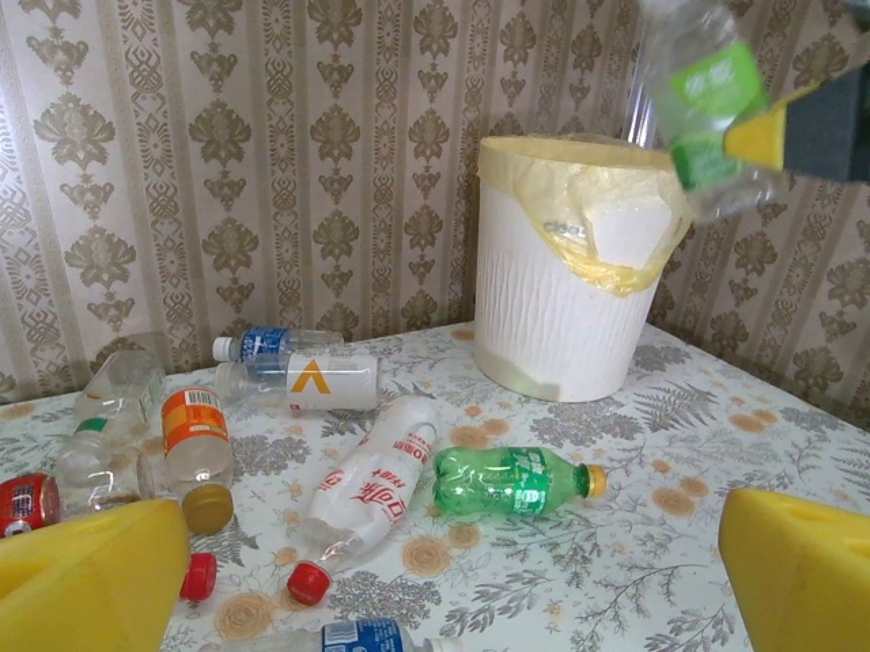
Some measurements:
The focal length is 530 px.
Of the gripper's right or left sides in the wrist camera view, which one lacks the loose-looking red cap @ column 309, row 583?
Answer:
right
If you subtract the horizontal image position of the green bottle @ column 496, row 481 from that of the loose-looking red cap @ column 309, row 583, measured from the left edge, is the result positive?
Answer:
no
